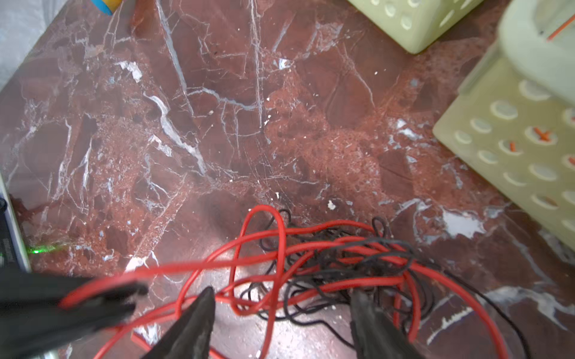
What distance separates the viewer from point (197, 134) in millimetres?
196

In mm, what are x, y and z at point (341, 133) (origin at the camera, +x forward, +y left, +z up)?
(155, -47, 34)

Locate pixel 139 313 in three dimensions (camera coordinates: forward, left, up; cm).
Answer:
(18.2, 12.6, -11.1)

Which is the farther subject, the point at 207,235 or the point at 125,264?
the point at 125,264

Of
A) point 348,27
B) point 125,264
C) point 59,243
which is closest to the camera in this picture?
point 348,27

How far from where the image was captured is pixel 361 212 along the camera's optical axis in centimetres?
14.2

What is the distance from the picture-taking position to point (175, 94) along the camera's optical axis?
21.2cm

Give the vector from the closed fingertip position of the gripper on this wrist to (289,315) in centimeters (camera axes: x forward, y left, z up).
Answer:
(4.6, -0.7, -3.7)

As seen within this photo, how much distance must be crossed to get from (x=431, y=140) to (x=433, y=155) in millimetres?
10

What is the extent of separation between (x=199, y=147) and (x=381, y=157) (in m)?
0.157

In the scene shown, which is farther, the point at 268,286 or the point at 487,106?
the point at 268,286

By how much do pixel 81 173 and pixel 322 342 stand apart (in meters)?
0.299

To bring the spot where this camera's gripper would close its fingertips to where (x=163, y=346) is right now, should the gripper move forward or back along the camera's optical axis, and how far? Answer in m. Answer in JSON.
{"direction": "back", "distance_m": 0.032}

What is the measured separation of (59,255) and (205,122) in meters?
0.218

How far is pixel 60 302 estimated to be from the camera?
0.067 m

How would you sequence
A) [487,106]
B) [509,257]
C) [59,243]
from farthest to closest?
1. [59,243]
2. [509,257]
3. [487,106]

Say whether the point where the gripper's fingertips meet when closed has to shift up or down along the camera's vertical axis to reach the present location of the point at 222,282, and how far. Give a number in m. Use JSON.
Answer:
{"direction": "down", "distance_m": 0.026}

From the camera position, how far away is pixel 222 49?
20.4cm

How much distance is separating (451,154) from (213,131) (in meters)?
0.186

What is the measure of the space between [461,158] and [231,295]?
17.6 cm

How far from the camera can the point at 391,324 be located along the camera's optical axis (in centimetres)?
7.0

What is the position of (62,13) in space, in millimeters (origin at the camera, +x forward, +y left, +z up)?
(309, 333, 242)

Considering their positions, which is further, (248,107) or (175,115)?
(175,115)

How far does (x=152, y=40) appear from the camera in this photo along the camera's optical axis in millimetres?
238

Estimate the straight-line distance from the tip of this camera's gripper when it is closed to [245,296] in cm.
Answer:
7.4

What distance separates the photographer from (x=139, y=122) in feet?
0.727

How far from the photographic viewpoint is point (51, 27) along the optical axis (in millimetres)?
312
